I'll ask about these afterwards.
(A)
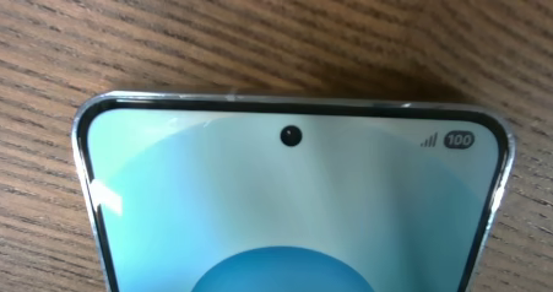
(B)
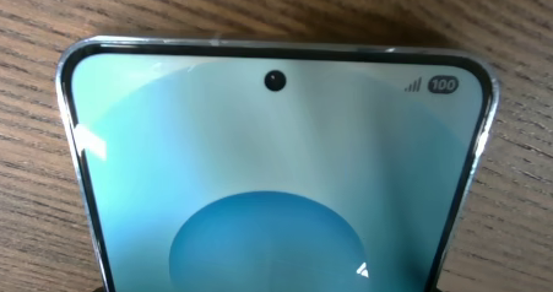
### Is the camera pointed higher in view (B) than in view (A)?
no

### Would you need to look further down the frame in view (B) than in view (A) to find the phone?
no

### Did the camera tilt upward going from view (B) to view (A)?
yes

